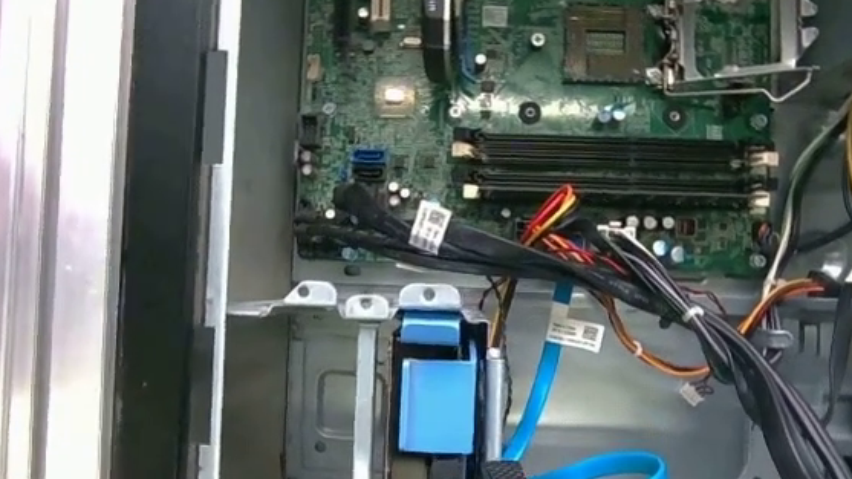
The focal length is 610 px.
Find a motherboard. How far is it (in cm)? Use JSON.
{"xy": [517, 42], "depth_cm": 31.9}
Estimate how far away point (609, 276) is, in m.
0.254
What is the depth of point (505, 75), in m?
0.318
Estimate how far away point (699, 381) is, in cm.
31.7
